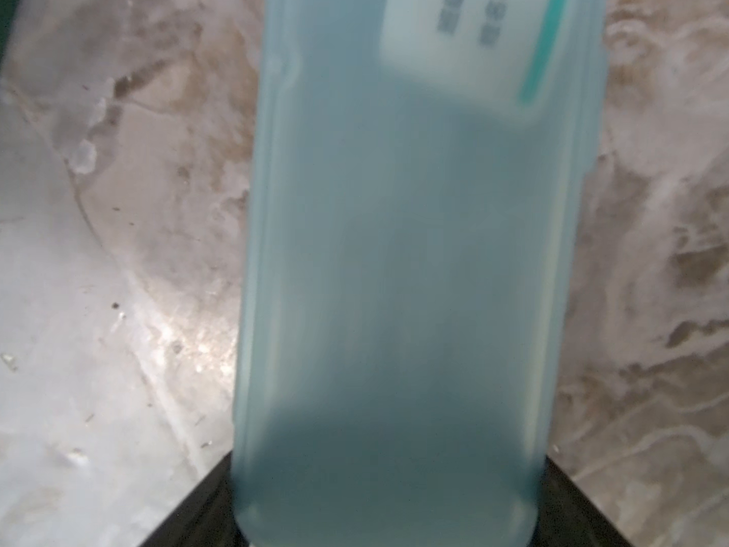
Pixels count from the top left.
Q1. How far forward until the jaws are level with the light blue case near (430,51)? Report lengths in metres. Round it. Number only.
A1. 0.04

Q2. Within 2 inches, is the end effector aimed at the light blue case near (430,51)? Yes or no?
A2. no

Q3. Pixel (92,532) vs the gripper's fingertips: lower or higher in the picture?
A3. lower

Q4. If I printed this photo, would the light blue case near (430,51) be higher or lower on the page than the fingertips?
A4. higher

